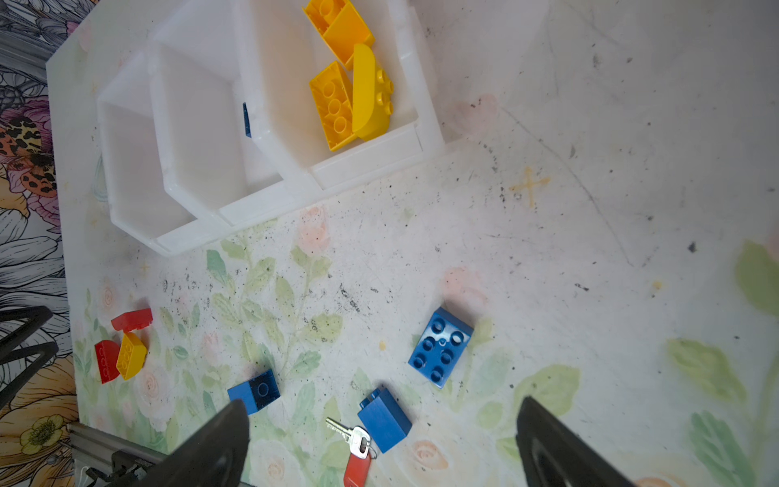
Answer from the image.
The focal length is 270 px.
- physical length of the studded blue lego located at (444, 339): 2.0 inches
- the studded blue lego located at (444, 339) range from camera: 8.2 inches
